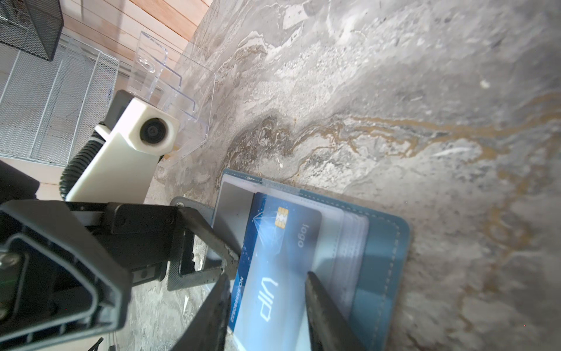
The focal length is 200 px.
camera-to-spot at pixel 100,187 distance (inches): 5.6
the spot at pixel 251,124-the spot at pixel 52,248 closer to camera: spot at pixel 52,248
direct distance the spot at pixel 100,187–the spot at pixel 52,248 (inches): 2.7
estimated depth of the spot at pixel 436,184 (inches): 3.0
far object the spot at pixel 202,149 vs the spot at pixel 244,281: spot at pixel 202,149
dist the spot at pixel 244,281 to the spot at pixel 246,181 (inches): 2.7
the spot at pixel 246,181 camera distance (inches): 6.3
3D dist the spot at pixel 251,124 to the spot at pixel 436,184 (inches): 5.8
